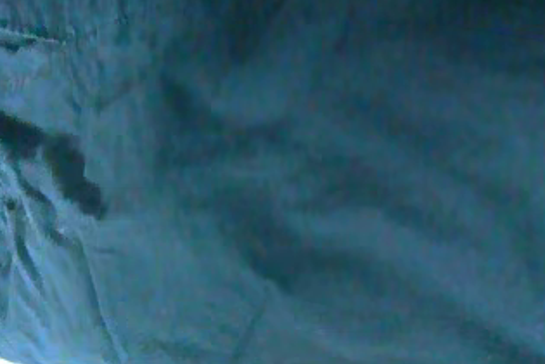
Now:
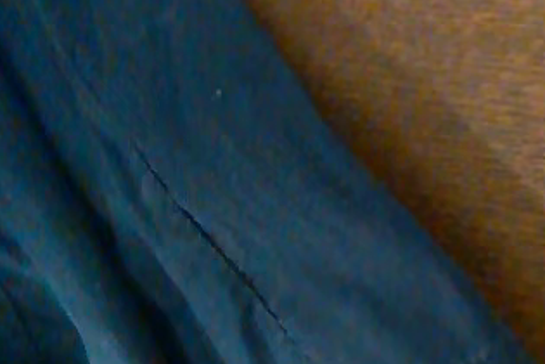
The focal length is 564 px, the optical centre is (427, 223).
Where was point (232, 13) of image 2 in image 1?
out of view
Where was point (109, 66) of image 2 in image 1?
out of view
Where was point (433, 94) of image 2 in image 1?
out of view
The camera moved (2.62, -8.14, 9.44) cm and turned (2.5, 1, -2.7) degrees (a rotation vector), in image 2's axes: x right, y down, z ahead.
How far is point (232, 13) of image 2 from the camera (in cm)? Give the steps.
Same point in image 1: out of view, so can't triangulate
Depth by eye ≈ 11.3 cm
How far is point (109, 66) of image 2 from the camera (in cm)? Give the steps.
Same point in image 1: out of view, so can't triangulate
Depth by eye ≈ 12.2 cm
